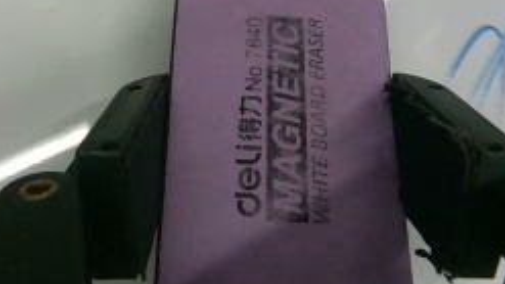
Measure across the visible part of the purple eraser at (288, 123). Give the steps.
Actual size ≈ 4.4 cm
Endpoints: (170, 123), (391, 123)
Size in pixels = 391 - 170 = 221 px
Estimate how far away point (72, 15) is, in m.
0.137
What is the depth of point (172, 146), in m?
0.085
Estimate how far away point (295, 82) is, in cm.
9.1
